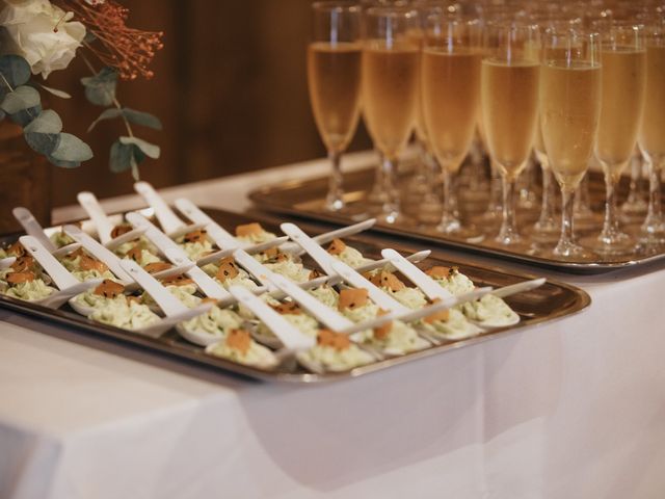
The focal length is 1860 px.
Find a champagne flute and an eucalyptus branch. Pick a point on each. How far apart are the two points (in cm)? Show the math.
Champagne flute: at (569, 117), depth ≈ 146.7 cm
Eucalyptus branch: at (110, 97), depth ≈ 144.7 cm
Offset in the image plane ≈ 36.1 cm
Depth offset = 146.7 - 144.7 = 2.0 cm
Total distance = √(offset in the image plane² + depth offset²) = √(36.1² + 2.0²) = 36.2 cm
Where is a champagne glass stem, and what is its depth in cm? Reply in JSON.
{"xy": [654, 201], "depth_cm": 158.2}
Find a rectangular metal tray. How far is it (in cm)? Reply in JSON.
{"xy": [355, 195], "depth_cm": 177.6}
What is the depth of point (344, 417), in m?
1.22
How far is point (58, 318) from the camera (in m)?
1.28
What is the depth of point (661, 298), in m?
1.45
